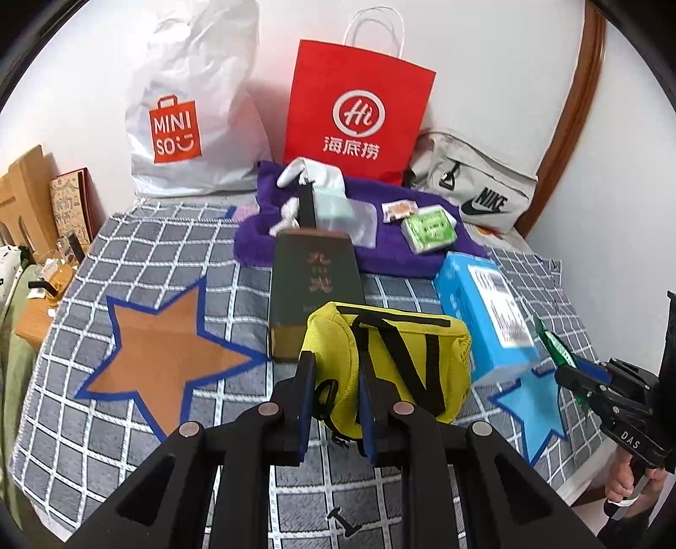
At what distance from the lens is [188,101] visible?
0.751 ft

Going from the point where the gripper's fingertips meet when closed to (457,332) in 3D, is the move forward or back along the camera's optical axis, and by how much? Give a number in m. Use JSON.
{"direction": "forward", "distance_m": 0.023}

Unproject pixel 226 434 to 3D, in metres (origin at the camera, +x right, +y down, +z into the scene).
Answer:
(-0.035, 0.046, 0.070)

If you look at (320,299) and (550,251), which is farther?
(550,251)

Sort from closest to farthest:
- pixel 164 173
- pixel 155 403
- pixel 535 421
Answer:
pixel 155 403, pixel 535 421, pixel 164 173

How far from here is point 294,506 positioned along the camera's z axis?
0.478 ft

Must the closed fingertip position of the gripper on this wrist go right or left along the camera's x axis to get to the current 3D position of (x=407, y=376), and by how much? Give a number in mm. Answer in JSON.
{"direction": "right", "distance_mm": 40}

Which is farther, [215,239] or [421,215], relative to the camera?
[421,215]

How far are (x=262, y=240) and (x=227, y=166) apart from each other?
171mm

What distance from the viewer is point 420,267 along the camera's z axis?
318 mm

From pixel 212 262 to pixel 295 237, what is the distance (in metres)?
0.12

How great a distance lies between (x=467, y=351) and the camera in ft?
0.49

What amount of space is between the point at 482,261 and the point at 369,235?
0.17 metres

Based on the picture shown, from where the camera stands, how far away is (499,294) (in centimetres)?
26.8

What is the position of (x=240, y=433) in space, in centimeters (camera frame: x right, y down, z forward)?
(-2.7, 4.1, 6.4)

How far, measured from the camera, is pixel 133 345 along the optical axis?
7.70 inches

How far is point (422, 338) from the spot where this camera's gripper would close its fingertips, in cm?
5.5

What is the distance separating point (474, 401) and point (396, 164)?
0.40m

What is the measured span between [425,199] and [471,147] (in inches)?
6.16

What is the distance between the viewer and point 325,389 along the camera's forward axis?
11.5cm

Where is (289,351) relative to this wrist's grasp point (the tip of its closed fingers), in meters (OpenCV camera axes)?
(-0.038, 0.015, 0.087)

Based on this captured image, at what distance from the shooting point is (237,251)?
11.19 inches

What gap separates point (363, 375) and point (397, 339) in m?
0.04

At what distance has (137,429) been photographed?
0.488ft

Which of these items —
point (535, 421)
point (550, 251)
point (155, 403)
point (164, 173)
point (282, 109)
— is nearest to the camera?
point (155, 403)

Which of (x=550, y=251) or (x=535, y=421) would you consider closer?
(x=535, y=421)

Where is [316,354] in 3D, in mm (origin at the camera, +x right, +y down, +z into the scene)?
(-8, 29, 121)
